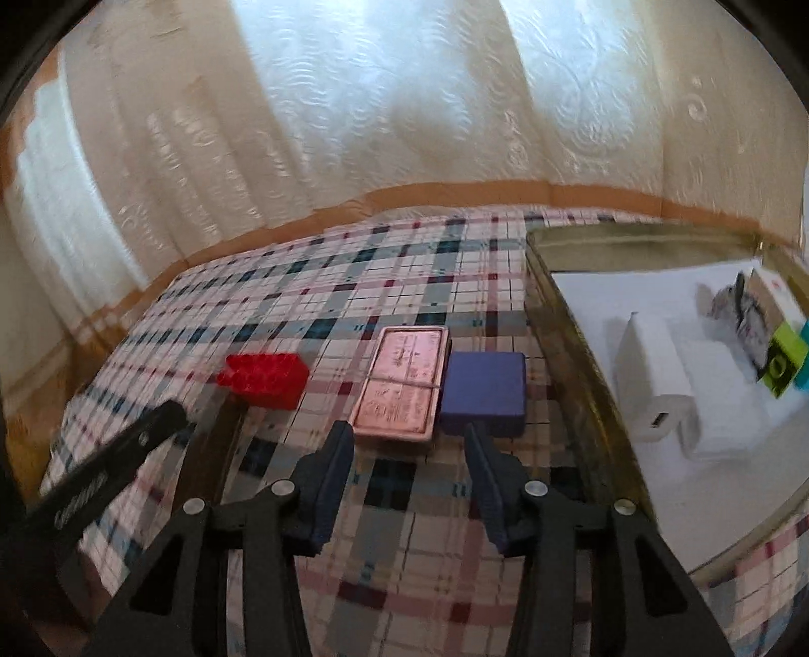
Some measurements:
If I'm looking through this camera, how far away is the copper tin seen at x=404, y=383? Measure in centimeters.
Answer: 15.6 cm
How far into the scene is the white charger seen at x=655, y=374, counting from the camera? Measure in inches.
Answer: 3.6 in
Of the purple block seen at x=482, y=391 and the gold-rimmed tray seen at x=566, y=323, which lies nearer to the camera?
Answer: the gold-rimmed tray
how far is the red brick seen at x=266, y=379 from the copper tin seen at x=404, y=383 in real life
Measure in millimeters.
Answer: 88 mm
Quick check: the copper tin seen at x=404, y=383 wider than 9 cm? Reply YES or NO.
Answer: NO
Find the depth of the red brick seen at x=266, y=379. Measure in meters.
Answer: 0.177 m
